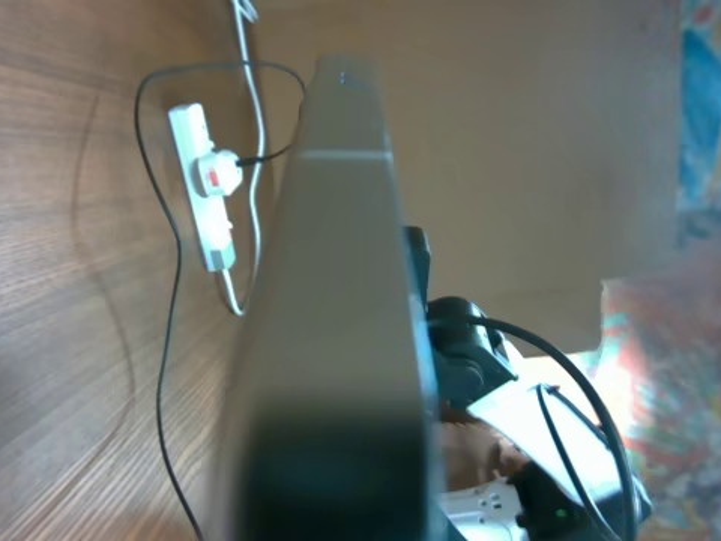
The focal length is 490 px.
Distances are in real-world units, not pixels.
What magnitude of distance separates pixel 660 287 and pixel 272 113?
229.6 cm

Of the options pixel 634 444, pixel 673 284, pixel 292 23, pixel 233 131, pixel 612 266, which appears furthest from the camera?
pixel 634 444

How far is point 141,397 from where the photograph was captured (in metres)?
0.443

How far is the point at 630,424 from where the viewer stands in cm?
259.8

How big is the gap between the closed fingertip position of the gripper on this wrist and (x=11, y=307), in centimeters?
30.3

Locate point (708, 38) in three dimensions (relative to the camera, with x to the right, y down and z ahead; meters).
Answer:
(1.532, -1.023, 2.173)

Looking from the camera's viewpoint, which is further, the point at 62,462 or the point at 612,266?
the point at 612,266

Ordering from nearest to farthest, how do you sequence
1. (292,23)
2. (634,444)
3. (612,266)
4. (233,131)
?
(233,131), (292,23), (612,266), (634,444)

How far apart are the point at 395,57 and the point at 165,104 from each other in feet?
1.705

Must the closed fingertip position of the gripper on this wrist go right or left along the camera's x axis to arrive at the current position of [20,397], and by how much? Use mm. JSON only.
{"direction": "left", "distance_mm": 215}

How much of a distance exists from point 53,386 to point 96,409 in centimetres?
5.2

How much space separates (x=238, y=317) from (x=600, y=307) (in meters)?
0.770

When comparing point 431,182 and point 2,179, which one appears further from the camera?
point 431,182

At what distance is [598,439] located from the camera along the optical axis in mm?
434

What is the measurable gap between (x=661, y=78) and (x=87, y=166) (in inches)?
39.12

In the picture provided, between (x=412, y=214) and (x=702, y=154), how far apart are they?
6.637ft

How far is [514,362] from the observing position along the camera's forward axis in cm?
39.5

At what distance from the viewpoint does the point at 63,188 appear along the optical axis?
362 mm

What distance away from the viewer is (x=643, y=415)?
8.518ft

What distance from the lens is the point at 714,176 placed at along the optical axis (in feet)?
7.611

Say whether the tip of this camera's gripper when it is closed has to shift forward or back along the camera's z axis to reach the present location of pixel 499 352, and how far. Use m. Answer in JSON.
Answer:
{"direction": "forward", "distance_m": 0.292}

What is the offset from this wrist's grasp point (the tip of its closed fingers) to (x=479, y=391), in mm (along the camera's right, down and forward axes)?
(95, 59, 281)

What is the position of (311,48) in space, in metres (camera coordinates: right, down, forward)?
(-0.092, -0.417, 0.914)

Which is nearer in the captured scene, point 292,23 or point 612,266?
point 292,23

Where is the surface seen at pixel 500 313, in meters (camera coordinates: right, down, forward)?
(0.297, 0.091, 1.042)

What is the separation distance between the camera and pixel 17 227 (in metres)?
0.314

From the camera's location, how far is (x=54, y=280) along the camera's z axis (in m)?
0.344
